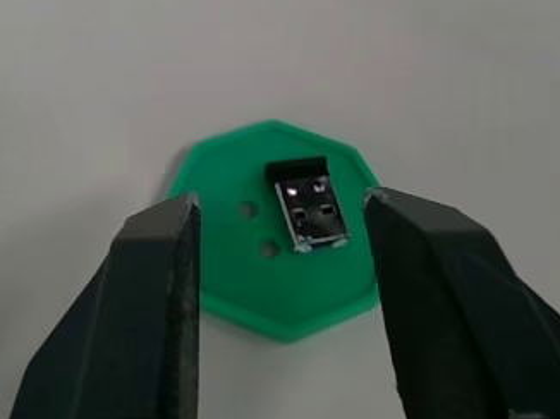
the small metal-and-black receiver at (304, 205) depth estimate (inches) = 5.5
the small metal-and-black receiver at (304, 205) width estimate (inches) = 0.5
